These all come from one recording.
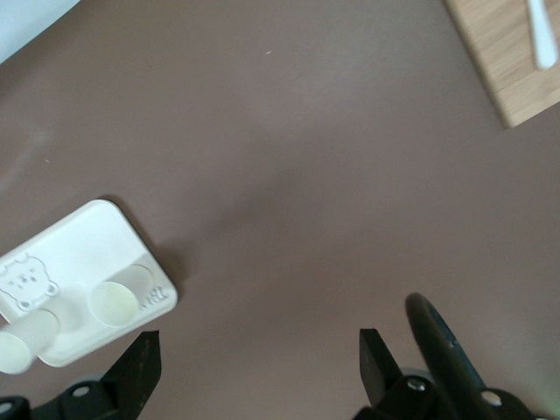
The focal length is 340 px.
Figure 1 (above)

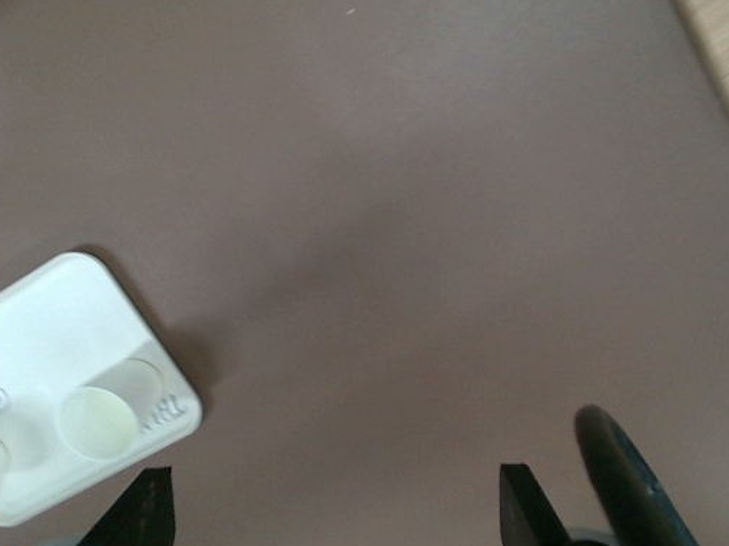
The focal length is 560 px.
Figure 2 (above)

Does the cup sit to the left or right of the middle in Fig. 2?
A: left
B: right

A

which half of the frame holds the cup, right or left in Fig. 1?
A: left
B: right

A

